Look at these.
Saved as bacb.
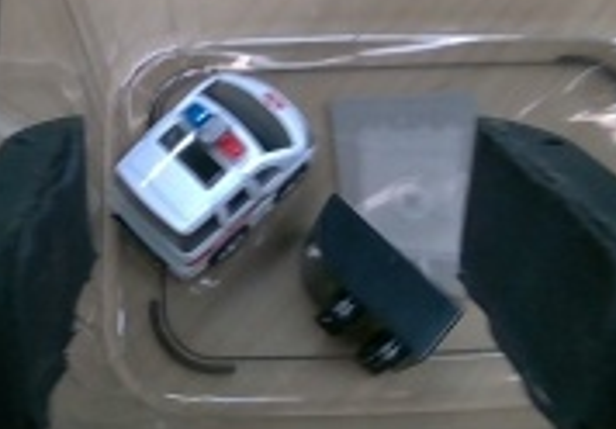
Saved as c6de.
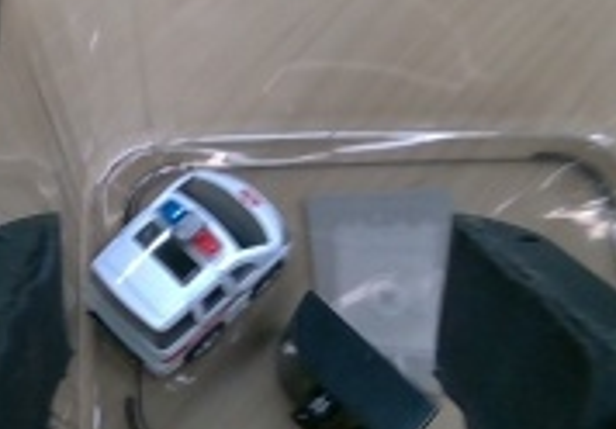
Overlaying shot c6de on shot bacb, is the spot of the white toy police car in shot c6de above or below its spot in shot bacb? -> below
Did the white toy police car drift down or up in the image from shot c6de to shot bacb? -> up
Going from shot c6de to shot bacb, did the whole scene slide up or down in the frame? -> up
